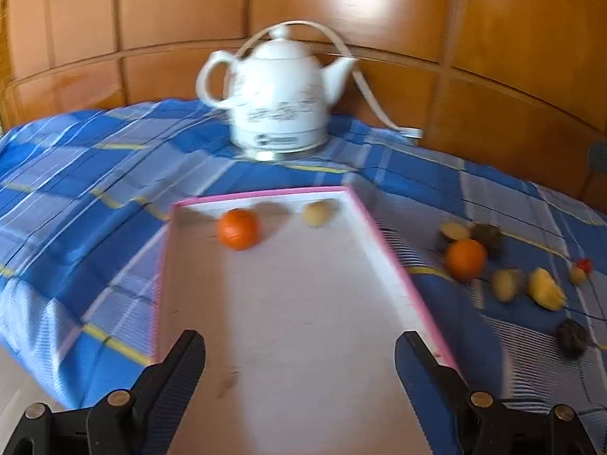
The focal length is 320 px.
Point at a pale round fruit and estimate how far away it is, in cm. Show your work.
Position in the image: (317, 213)
Opposite edges: (302, 214), (334, 214)
Apparent span = 334 - 302 = 32 px
Physical span ~ 3.5 cm
Distance from the camera = focal length * physical span / apparent span = 320 * 3.5 / 32 = 35.0 cm
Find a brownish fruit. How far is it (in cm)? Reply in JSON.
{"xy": [509, 285], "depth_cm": 25.4}
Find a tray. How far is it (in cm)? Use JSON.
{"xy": [297, 303], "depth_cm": 25.2}
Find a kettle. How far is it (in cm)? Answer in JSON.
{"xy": [276, 98], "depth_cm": 38.6}
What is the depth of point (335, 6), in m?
0.437
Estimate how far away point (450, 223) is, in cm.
31.2
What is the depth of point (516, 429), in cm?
5.7
